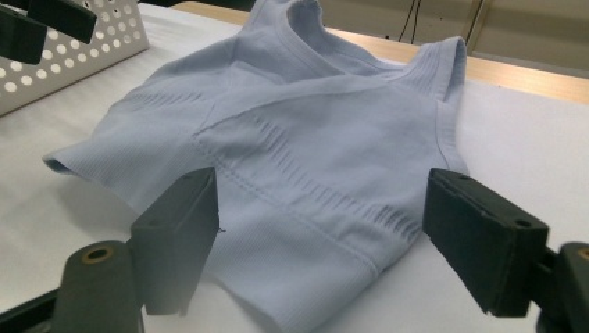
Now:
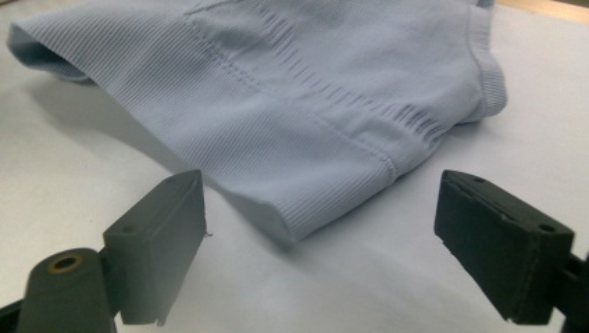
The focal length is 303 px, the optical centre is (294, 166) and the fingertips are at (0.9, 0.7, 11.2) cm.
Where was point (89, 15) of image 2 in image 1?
[115, 146]
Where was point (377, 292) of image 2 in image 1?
out of view
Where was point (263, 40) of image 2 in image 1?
[260, 147]
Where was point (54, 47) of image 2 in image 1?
[86, 174]
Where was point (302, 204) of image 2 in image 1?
[296, 313]
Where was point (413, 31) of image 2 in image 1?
[389, 130]
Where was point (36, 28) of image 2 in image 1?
[73, 161]
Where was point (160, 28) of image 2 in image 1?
[173, 150]
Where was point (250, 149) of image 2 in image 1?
[251, 252]
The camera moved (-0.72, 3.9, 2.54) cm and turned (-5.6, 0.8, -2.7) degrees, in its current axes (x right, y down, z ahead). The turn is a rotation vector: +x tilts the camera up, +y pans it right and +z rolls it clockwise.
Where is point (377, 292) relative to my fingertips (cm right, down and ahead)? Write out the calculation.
In image 1: out of view, so can't triangulate
Estimated depth ~ 12.1 cm
Right of the camera = (x - centre x) * depth / focal length = (377 - 294) * 12.1 / 303 = 3.3 cm
Down from the camera = (y - centre y) * depth / focal length = (292 - 166) * 12.1 / 303 = 5.0 cm
Offset = (right, down, depth) - fingertips = (3.3, 5.0, 12.1) - (0.9, 0.7, 11.2) = (2.4, 4.3, 0.9) cm
Would closing now pinch that exact spot? no
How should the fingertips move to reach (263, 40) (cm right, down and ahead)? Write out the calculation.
In image 1: (260, 147)
Lens distortion: small
With the camera's turn undone = (260, 147) rotated by (5.6, -0.8, 2.7) degrees = (257, 115)
Disparity in y = 115 - 40 = 75 px
Pixels from centre = 115 - 166 = -51 px
Depth = (focal length * move down - pixels from centre * move ahead) / disparity = (303 * 3.9 - (-51) * 2.54) / 75 = (1181.7 - (-129.54)) / 75 = 1311.24 / 75 = 17.5 cm
Right of the camera = (x - centre x) * depth / focal length = (263 - 294) * 17.5 / 303 = -1.8 cm
Down from the camera = (y - centre y) * depth / focal length = (40 - 166) * 17.5 / 303 = -7.3 cm
Offset = (right, down, depth) - fingertips = (-1.8, -7.3, 17.5) - (0.9, 0.7, 11.2) = (-2.7, -8.0, 6.3) cm
Would closing now pinch that exact spot? no
